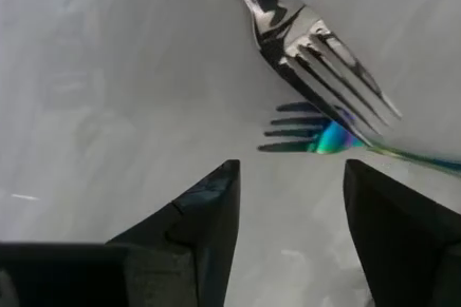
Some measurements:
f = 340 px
How far must the arm move sideways so the gripper is aligned with the fork at pixel column 311, row 58 (millimeters)? No need to be exact. Write numbers in words. Answer: Eleven millimetres to the right
Please tell me how far I should go up or down in the gripper's own frame to center on the fork at pixel column 311, row 58. Answer in millimeters. No need to be exact. Write numbers in words. Answer: Thirty-two millimetres up
